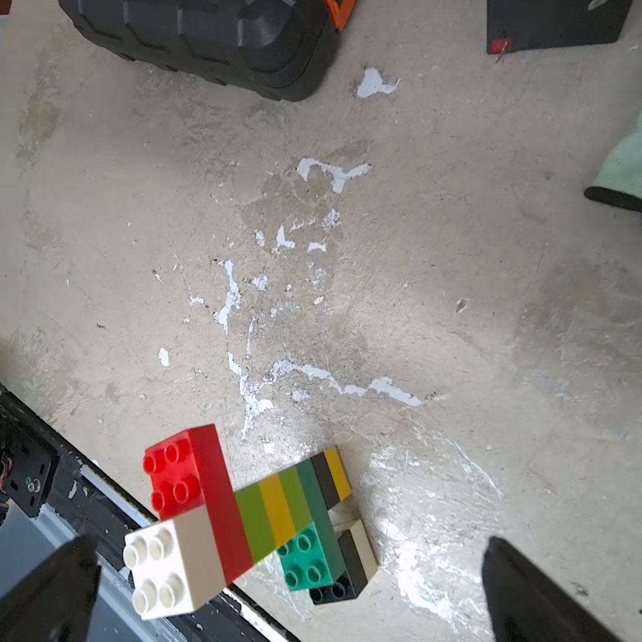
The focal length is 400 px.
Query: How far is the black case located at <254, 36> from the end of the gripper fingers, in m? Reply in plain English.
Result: The gap from the gripper tips to the black case located at <254, 36> is around 0.288 metres.
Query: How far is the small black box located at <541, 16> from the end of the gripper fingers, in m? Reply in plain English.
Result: The gap from the gripper tips to the small black box located at <541, 16> is around 0.294 metres.
